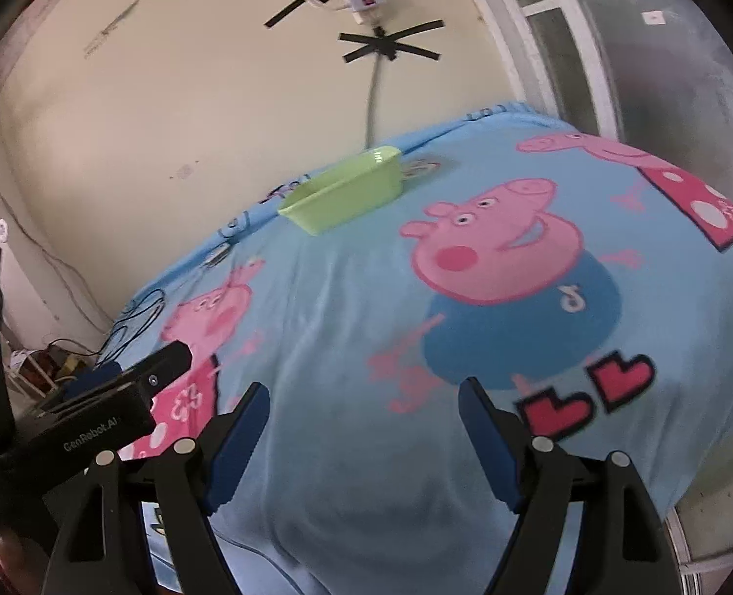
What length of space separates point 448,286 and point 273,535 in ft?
0.615

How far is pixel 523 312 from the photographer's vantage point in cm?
15.7

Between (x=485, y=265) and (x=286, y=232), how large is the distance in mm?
347

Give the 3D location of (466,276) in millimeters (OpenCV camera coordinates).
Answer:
(69, -15, 199)

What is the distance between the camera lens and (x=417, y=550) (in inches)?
3.59

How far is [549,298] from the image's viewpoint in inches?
6.08

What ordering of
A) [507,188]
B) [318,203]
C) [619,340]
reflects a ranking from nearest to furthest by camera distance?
1. [619,340]
2. [507,188]
3. [318,203]

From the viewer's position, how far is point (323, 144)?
56.0 cm

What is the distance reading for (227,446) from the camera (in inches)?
2.84

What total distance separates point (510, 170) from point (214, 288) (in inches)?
17.30

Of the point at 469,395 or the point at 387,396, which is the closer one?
the point at 469,395

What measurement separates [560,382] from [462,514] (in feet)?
0.250

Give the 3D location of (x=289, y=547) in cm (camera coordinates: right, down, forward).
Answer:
(-3.8, 12.5, 10.8)

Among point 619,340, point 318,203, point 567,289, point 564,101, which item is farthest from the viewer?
point 564,101

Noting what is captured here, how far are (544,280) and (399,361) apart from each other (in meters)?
0.104

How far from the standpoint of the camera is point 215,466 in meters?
0.063

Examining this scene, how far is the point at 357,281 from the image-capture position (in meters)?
0.251

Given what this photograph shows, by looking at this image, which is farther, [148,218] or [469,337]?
[148,218]

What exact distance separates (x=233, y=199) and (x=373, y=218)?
413 mm

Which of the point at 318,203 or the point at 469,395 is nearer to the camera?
the point at 469,395

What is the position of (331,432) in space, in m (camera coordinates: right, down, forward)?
(-0.019, 0.074, 0.153)

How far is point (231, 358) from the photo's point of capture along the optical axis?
247 mm

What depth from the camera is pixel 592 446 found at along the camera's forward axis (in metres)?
0.090
